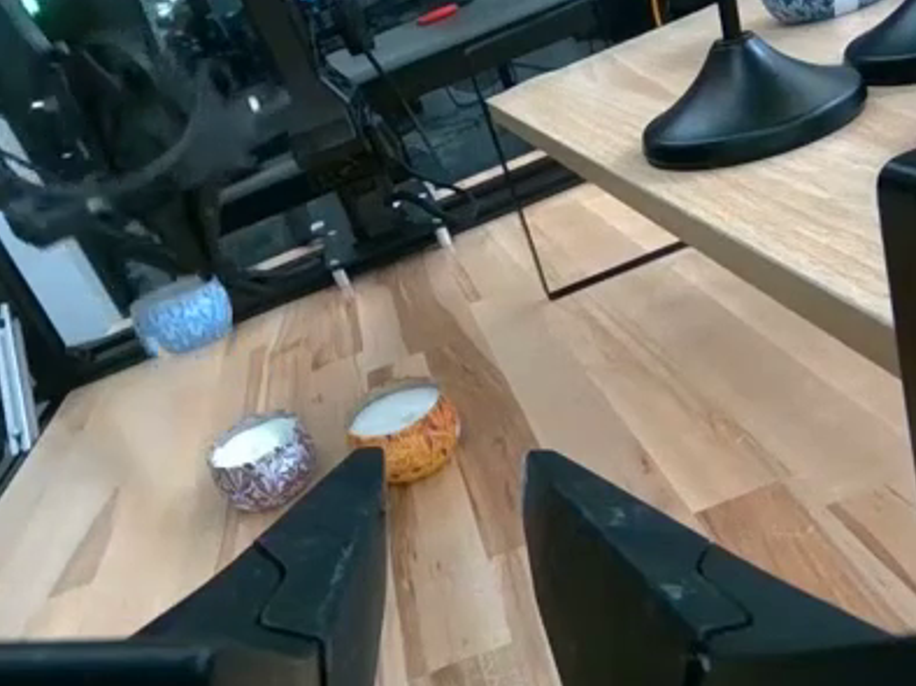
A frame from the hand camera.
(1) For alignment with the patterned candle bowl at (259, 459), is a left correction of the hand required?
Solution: Yes
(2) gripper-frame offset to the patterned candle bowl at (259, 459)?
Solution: 9.0 cm to the left, 15.3 cm down, 28.4 cm forward
